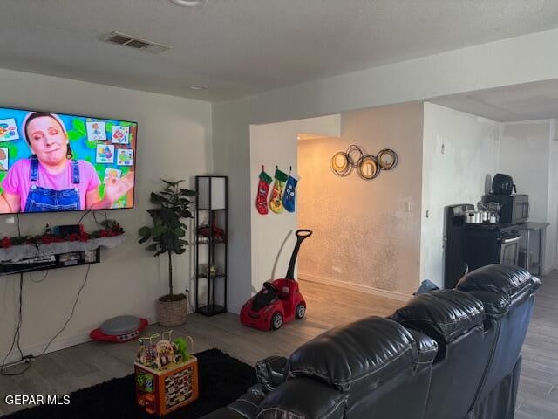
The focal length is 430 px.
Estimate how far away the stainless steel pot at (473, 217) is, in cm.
530.9
